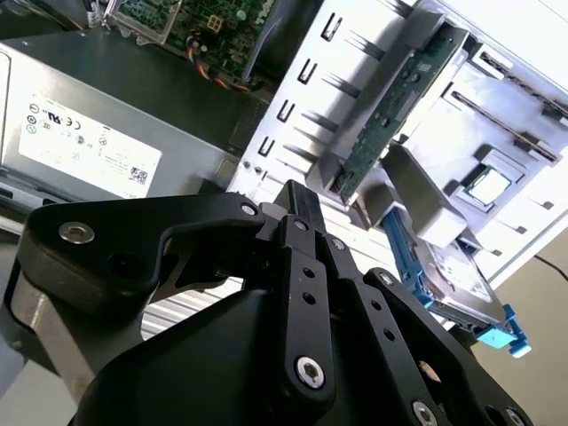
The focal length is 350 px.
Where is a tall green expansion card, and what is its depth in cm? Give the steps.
Location: (421, 70)
Edges: (337, 190), (446, 35)
Apparent size = sqrt((446 - 337)^2 + (190 - 35)^2) = 189 px
True size: about 15.3 cm
Distance = focal length * true size / apparent size = 350 * 15.3 / 189 = 28.3 cm
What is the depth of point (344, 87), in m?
0.338
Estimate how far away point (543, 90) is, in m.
0.333
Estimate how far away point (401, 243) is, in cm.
32.4
